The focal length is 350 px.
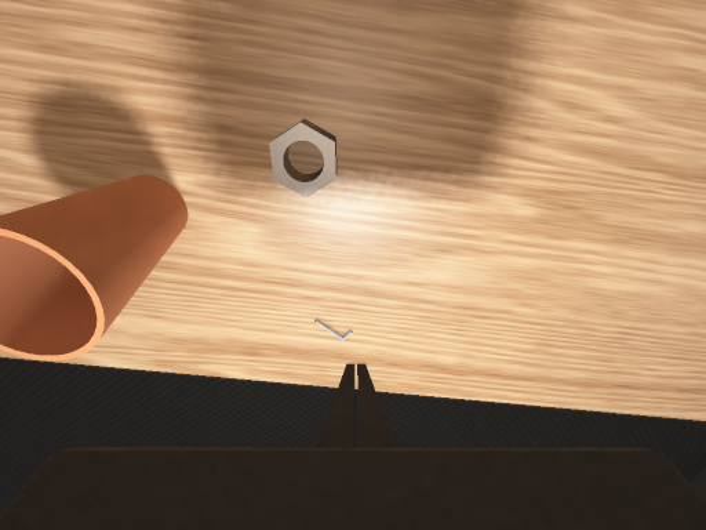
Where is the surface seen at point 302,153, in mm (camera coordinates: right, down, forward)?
(-33, -72, 225)

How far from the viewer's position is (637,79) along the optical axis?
206 mm

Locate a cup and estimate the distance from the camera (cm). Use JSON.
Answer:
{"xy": [94, 249], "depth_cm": 14.9}

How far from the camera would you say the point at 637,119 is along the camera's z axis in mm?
217

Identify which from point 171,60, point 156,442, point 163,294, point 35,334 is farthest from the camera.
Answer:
point 156,442

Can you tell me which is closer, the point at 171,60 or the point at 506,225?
the point at 171,60

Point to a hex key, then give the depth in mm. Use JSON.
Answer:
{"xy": [333, 331], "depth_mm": 293}

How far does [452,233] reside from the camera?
254mm

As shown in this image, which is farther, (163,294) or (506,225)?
(163,294)

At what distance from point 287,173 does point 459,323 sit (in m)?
0.187

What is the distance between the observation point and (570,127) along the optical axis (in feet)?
0.719

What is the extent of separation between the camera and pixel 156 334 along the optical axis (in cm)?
29.7

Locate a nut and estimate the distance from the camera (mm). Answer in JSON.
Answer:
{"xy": [293, 174], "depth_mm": 218}

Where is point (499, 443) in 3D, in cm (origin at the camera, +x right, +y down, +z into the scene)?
(77.3, 94.0, 182.3)

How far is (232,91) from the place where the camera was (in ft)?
0.681

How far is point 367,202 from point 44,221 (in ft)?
0.561

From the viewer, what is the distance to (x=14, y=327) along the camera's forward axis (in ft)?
0.531

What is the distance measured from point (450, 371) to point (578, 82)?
242 mm

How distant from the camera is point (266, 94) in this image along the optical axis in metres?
0.208

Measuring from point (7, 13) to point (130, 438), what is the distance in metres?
2.112
